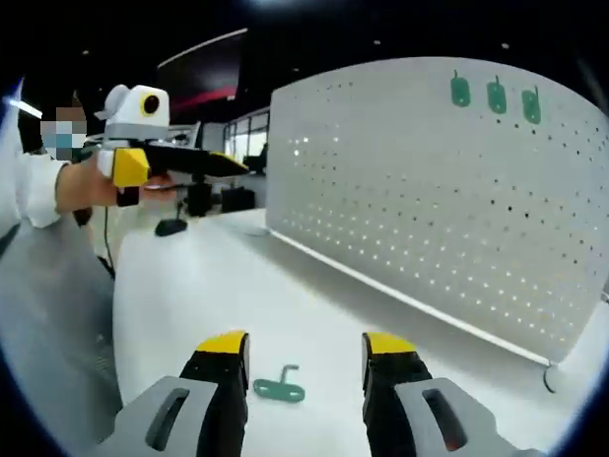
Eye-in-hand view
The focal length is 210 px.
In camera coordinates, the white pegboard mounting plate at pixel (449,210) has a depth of 8.5 inches.
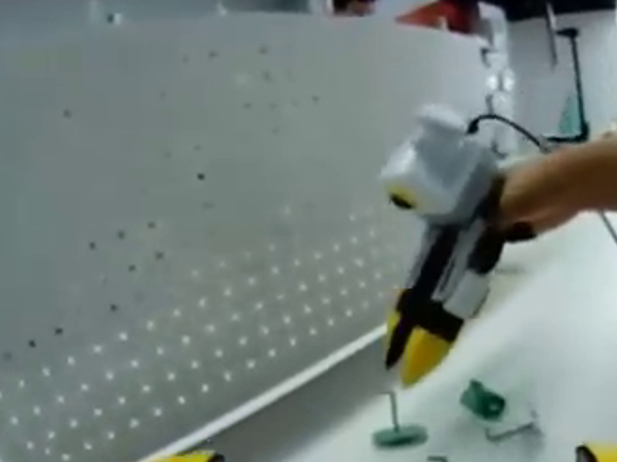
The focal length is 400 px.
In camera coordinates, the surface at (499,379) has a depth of 13.1 inches.
